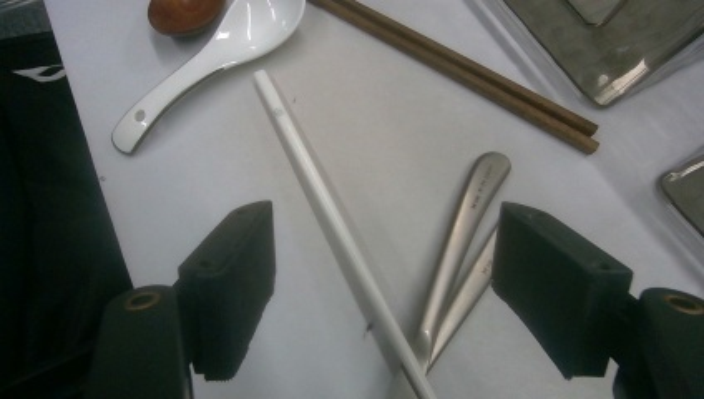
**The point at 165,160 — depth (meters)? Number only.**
0.188

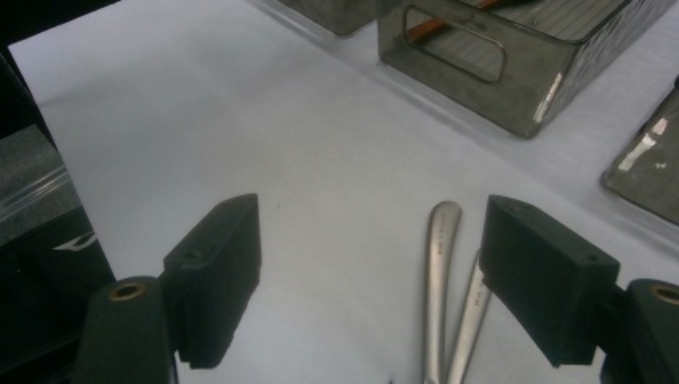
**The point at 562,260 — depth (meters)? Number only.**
0.070

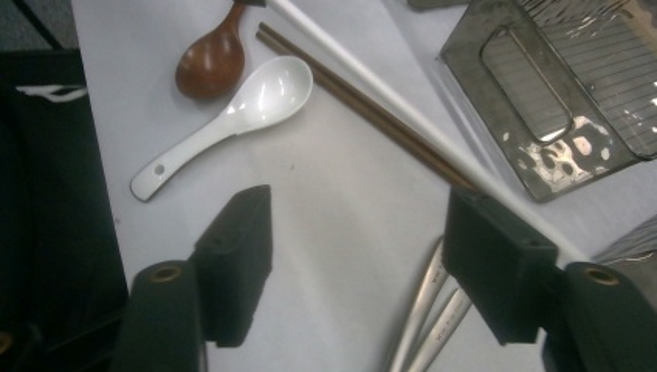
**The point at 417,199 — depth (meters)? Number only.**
0.231

